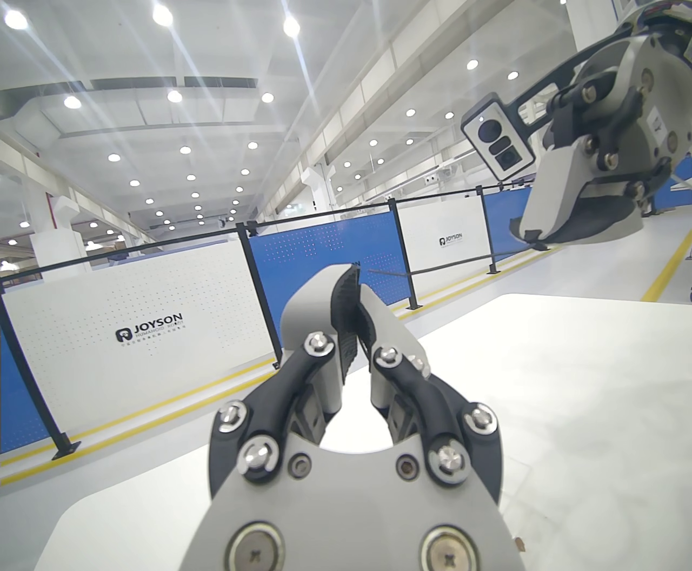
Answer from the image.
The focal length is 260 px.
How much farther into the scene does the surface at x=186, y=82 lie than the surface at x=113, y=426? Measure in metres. 2.01m.
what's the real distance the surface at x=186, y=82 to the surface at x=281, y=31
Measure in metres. 1.56m.
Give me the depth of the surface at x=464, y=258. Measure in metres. 2.99m.
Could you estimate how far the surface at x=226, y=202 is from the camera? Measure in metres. 6.54m.
